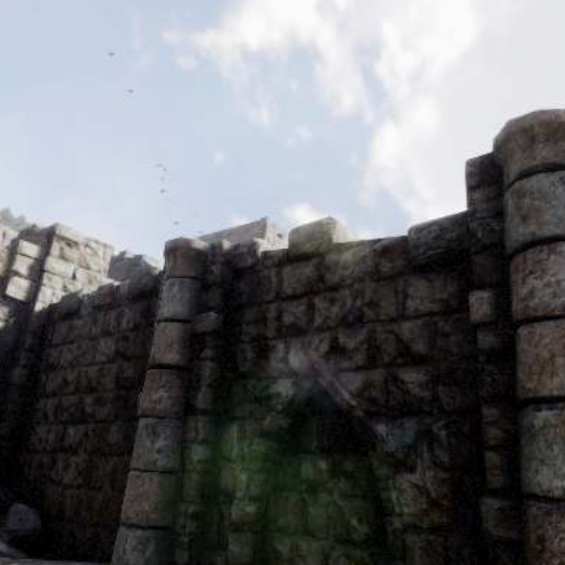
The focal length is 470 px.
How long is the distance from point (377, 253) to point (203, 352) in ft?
8.37

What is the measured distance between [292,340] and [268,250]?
1.37 metres

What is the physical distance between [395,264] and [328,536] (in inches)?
113

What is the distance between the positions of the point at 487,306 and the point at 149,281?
215 inches

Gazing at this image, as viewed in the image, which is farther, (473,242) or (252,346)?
(252,346)

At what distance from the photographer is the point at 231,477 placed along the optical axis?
17.8 ft

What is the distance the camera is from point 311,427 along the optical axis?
5247 mm

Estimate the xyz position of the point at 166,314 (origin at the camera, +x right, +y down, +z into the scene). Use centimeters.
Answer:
(-149, 43, 635)

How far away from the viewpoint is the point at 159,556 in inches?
208

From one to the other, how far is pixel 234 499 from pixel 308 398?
1.40m

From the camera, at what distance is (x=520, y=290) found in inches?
139

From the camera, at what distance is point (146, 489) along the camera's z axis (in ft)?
18.1

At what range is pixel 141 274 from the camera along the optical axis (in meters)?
7.94

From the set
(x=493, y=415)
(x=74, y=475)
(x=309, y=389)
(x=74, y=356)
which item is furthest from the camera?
(x=74, y=356)

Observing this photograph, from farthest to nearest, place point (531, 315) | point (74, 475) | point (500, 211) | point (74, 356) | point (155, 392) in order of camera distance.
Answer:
point (74, 356) > point (74, 475) > point (155, 392) > point (500, 211) > point (531, 315)

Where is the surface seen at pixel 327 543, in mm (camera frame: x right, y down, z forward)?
(465, 2657, 4658)

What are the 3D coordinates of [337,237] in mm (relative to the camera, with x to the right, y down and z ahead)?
(683, -532, 5662)

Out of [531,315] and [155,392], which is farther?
[155,392]

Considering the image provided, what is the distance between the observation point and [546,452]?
2.96m

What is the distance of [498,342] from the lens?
3.71 metres

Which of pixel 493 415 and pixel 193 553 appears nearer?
pixel 493 415

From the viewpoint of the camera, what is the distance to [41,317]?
388 inches

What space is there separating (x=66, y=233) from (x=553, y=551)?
10.4 meters
